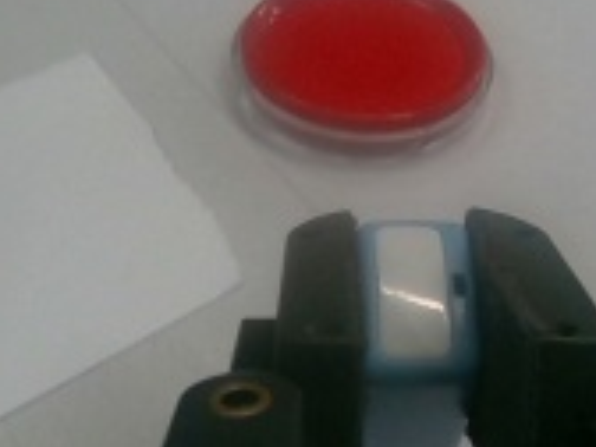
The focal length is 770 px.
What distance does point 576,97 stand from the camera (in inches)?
9.61

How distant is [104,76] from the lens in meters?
0.249

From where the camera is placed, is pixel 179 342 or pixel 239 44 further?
pixel 239 44

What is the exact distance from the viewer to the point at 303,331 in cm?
7.7

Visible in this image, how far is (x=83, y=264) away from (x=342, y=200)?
7.1cm

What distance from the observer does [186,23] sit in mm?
268

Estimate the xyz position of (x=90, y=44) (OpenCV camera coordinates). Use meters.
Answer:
(-0.068, -0.059, 0.260)

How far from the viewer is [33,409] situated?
17.3cm

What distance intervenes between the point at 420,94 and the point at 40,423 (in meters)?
0.134

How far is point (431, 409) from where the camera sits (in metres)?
0.091

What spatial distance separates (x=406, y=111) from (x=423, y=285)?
0.130 metres

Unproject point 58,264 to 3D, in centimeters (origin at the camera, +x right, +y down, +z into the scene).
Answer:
(-6.0, 1.0, 19.9)

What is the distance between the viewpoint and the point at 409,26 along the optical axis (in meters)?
0.246

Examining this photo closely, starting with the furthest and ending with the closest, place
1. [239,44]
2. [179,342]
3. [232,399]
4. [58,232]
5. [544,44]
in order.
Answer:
[544,44] > [239,44] > [58,232] > [179,342] > [232,399]

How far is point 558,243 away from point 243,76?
0.103 meters

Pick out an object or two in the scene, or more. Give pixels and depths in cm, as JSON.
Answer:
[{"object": "small pale-blue block", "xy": [413, 324], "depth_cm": 9.0}]

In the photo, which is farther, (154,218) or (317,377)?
(154,218)

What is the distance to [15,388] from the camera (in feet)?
0.577
